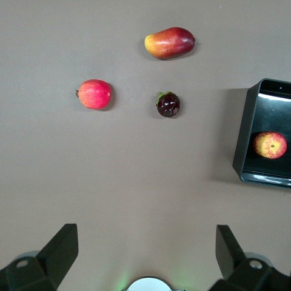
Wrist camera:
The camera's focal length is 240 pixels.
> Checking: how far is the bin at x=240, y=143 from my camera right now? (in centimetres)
about 57.7 cm
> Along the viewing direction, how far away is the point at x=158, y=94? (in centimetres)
about 62.7 cm
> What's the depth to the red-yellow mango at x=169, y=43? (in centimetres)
about 55.5 cm
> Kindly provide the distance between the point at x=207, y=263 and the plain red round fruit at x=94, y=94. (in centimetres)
about 57.6 cm
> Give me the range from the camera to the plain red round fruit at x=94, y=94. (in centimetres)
about 57.5 cm
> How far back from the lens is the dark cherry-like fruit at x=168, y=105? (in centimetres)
about 57.6 cm
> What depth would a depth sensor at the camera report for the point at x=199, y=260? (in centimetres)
about 68.6 cm
